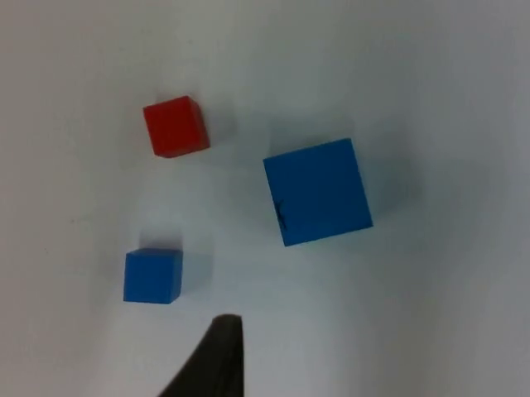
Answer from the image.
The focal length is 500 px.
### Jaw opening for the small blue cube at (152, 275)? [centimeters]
3.5 centimeters

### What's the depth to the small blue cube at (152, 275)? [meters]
0.296 meters

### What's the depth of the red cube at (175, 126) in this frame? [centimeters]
29.8 centimeters

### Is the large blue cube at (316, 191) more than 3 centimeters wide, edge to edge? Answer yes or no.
yes

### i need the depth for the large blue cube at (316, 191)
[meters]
0.268 meters

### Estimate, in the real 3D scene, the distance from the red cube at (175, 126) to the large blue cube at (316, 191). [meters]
0.094 meters

